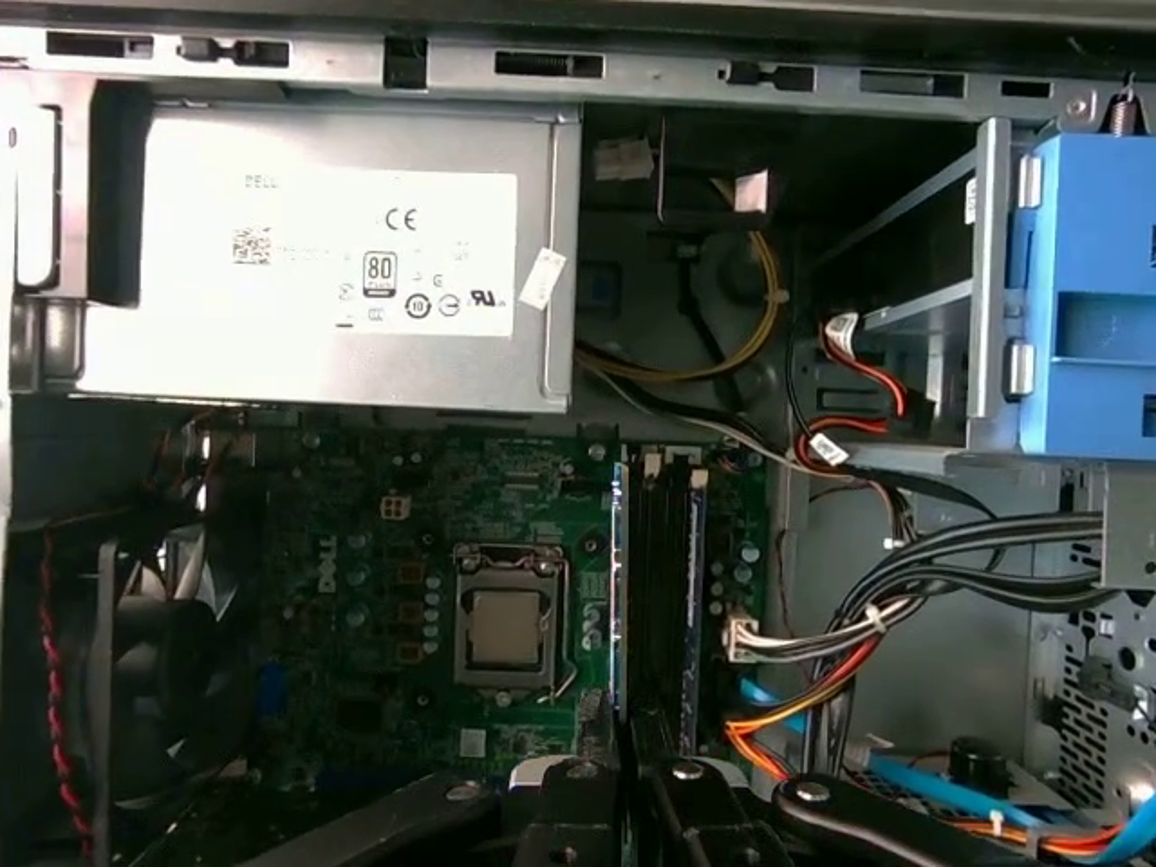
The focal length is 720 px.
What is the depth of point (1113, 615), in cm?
31.2
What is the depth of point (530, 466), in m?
0.331
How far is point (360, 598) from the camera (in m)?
0.331
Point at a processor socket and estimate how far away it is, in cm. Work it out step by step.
Position in the image: (512, 586)
Edge pixels: (507, 688), (511, 546)
Size in pixels = sqrt((511 - 507)**2 + (688 - 546)**2) = 142 px
True size ~ 6.5 cm
Distance = focal length * true size / size in pixels = 720 * 6.5 / 142 = 33.0 cm
